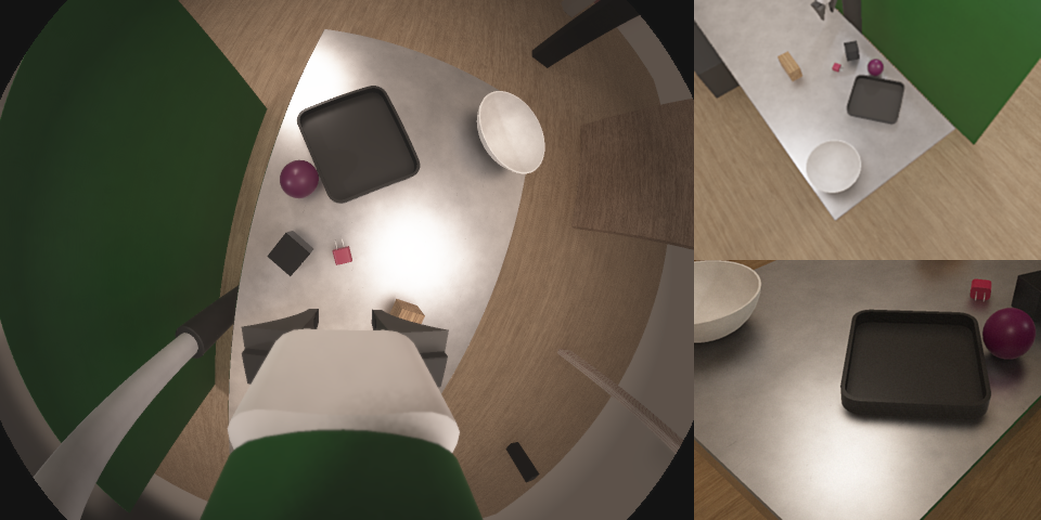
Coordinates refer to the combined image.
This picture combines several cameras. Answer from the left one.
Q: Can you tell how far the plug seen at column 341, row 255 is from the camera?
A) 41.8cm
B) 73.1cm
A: A)
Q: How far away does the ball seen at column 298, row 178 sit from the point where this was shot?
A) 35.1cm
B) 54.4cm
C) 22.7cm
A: A)
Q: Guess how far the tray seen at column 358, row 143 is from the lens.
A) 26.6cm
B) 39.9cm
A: B)
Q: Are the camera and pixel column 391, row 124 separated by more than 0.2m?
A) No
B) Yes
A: B)
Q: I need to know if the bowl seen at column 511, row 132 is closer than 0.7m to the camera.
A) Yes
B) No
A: A)
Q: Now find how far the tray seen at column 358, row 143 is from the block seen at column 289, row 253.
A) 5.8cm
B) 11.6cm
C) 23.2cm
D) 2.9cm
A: C)
